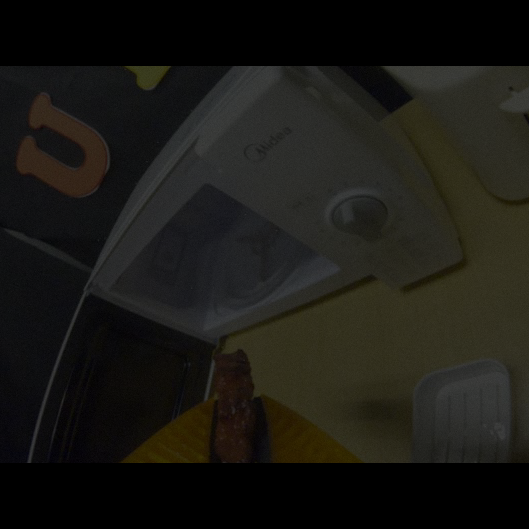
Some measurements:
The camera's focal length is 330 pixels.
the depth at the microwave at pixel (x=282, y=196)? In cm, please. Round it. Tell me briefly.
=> Estimated at 22 centimetres.
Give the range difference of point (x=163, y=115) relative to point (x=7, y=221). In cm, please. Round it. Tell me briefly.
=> Estimated -27 centimetres.
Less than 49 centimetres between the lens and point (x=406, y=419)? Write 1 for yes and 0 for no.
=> 1
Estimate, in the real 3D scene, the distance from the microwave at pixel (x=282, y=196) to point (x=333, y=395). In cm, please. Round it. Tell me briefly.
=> About 24 centimetres.
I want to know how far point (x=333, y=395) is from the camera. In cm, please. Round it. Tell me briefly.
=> Point (x=333, y=395) sits about 31 centimetres away.
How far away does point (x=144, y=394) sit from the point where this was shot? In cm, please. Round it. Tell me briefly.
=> Approximately 39 centimetres.
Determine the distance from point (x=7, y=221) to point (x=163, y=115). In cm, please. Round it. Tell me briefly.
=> 78 centimetres or so.
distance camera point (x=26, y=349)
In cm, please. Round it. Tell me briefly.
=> Looks like 85 centimetres.
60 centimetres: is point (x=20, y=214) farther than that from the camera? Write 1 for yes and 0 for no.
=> 1
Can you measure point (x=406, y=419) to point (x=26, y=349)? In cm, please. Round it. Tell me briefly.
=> It's about 113 centimetres.
